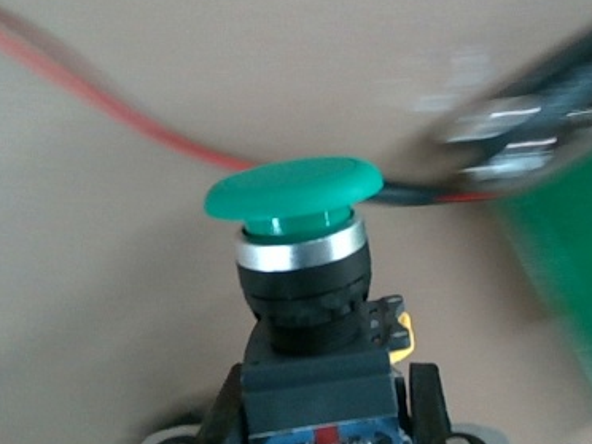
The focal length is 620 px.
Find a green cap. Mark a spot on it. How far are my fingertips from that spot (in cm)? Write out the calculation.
Where the fingertips would meet: pixel (335, 397), depth ≈ 16.4 cm
Green cap: pixel (292, 191), depth ≈ 13.2 cm
Ahead = object depth - fingertip depth = 13.2 - 16.4 = -3.2 cm
Right of the fingertips ≈ -0.7 cm
Down from the fingertips ≈ -5.6 cm
Total distance = sqrt(ahead^2 + right^2 + down^2) = sqrt((-3.2)^2 + (-0.7)^2 + (-5.6)^2) = 6.5 cm
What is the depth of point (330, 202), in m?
0.132
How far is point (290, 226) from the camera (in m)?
0.132
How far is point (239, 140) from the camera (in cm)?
26.7
